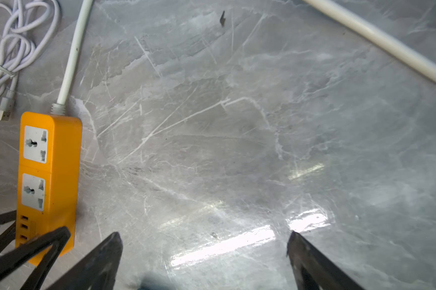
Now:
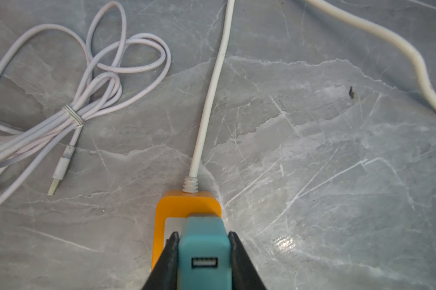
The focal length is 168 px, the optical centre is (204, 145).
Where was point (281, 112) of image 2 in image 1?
[144, 53]
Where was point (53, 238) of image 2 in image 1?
[12, 148]
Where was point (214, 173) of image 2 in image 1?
[90, 110]
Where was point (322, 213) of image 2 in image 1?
[173, 151]
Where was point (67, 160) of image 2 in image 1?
[6, 99]
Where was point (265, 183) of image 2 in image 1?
[126, 120]
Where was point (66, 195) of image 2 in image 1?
[15, 123]
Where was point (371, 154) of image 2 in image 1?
[236, 93]
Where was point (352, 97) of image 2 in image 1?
[223, 25]
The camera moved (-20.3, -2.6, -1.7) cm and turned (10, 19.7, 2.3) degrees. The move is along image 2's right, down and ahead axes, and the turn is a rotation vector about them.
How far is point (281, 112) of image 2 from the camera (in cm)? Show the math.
In image 1: (144, 53)
Lens distortion: small, but non-square pixels can throw off triangulation
Depth by eye ~ 17.3 cm
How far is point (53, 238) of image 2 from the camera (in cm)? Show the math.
In image 1: (12, 148)
Lens distortion: small, but non-square pixels can throw off triangulation
Depth by eye ~ 14.2 cm
